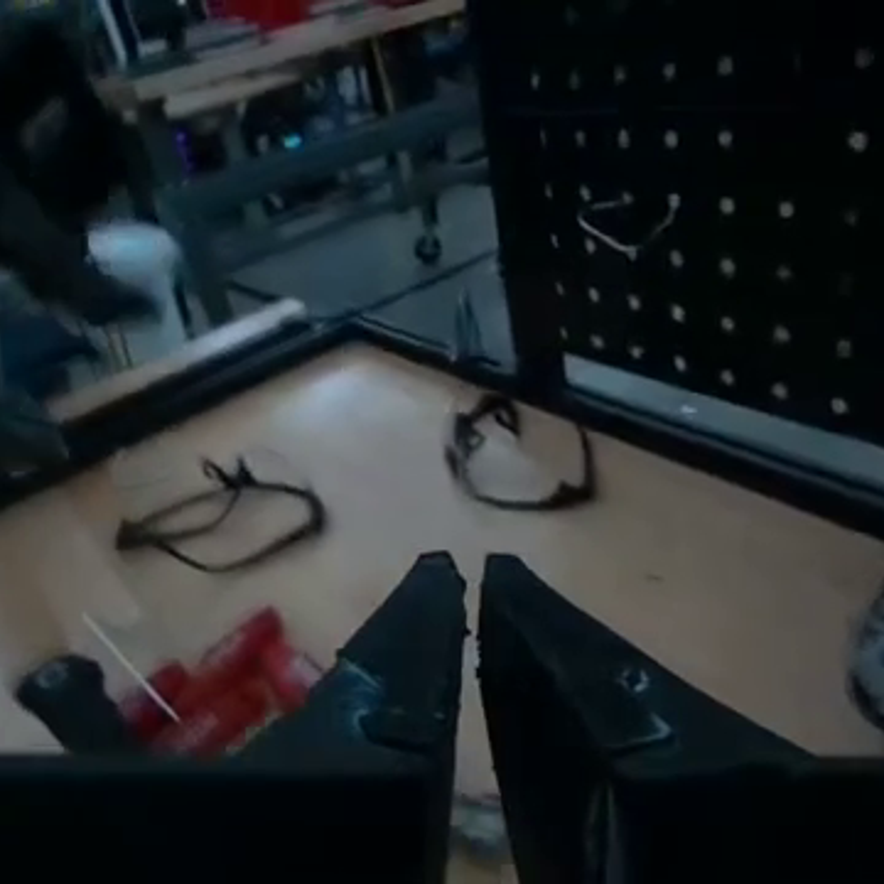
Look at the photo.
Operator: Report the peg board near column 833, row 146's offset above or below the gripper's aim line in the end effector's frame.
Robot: Up 5.7 cm
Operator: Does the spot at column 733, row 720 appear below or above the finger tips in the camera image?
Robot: Below
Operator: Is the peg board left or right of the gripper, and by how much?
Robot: Right 18.4 cm
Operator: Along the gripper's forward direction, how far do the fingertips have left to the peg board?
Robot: 27.6 cm
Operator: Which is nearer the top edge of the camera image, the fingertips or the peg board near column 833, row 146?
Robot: The peg board near column 833, row 146
